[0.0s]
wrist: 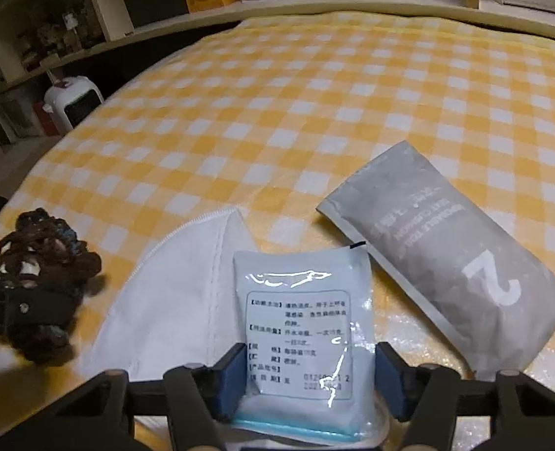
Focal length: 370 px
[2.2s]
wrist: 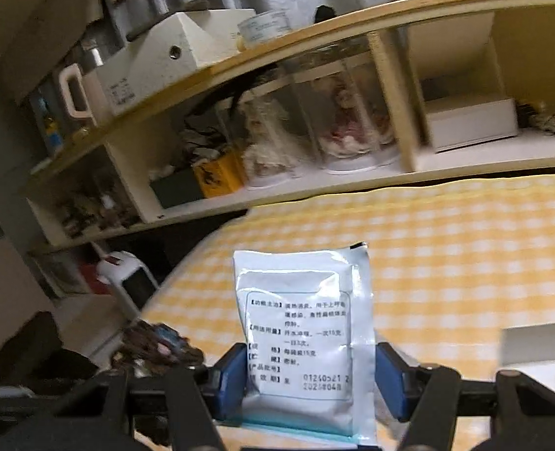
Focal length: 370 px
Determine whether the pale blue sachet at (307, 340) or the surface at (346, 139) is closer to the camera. the pale blue sachet at (307, 340)
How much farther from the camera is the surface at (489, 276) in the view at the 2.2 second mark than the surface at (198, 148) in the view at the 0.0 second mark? 3.6 inches
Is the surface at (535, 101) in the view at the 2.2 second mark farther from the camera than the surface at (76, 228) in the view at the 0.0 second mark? yes
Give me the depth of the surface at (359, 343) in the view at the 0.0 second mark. approximately 5.0 inches
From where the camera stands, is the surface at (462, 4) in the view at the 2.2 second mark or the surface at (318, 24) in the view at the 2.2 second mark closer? the surface at (462, 4) in the view at the 2.2 second mark
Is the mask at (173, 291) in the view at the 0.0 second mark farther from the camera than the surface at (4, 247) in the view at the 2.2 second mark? no
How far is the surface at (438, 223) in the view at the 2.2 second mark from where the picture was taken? approximately 19.1 inches
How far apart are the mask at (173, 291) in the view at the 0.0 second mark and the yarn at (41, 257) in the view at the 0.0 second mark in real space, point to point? approximately 3.4 inches
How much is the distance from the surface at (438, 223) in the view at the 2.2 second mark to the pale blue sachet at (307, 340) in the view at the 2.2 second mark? approximately 16.7 inches
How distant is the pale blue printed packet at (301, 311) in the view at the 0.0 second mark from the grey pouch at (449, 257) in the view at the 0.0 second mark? approximately 3.0 inches
